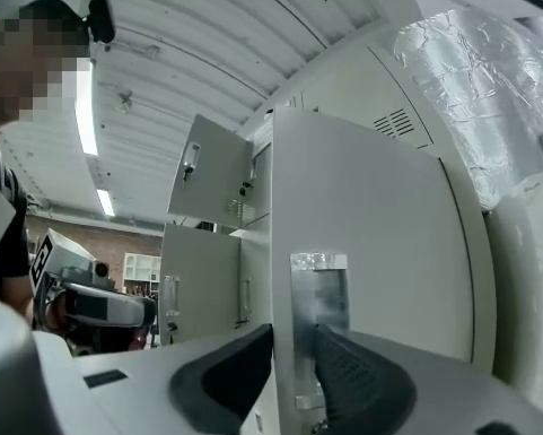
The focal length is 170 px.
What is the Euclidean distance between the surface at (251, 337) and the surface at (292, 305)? 1.4 inches
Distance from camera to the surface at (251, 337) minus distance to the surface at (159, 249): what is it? -174.1 inches
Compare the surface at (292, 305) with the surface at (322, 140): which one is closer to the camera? The surface at (292, 305)
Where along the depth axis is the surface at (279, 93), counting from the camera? 57.3 inches
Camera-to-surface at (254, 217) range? 22.1 inches
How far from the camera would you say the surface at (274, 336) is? 3.8 inches
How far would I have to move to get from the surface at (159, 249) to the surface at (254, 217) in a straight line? 201.9 inches
